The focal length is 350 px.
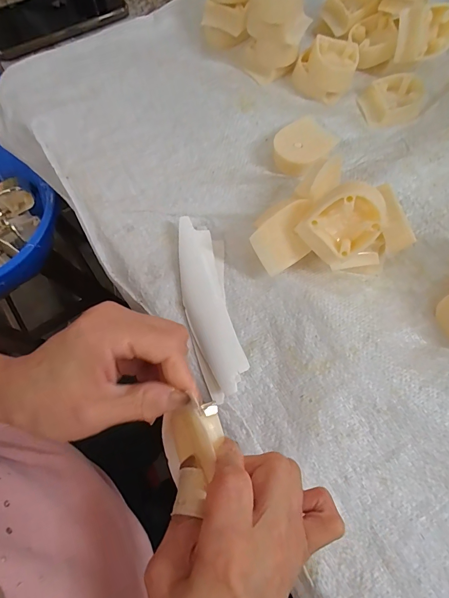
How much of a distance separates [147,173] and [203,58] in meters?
0.17

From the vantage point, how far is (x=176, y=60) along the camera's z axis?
40.5 centimetres

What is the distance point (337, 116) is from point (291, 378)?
0.29 m

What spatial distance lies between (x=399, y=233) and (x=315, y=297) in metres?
0.08

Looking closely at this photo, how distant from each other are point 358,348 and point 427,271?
0.342ft

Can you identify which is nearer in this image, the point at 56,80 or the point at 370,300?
the point at 370,300

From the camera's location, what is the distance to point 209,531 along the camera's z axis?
0.518 feet

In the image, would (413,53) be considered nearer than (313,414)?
No

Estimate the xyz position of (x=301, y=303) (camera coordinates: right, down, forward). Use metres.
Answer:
(0.067, 0.004, 0.309)

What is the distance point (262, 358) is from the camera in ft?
0.98

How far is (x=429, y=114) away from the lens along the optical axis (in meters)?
0.38

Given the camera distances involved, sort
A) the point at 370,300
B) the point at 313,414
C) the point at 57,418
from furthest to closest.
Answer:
the point at 370,300 > the point at 313,414 > the point at 57,418

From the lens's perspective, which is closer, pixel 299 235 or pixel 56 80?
pixel 299 235

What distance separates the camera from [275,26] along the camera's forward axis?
35.4 centimetres

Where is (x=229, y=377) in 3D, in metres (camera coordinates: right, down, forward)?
(0.004, 0.062, 0.278)

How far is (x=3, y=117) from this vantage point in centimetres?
39.5

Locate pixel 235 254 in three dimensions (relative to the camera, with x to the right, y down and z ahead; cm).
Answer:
(1.1, -4.2, 32.8)

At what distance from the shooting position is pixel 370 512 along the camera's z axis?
26.0 centimetres

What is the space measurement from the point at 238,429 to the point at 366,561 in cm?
12.6

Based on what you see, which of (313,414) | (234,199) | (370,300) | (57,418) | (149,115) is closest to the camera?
(57,418)

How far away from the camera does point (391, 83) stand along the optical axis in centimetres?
38.1

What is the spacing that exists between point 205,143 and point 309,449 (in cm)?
31.1

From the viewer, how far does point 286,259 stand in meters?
0.30
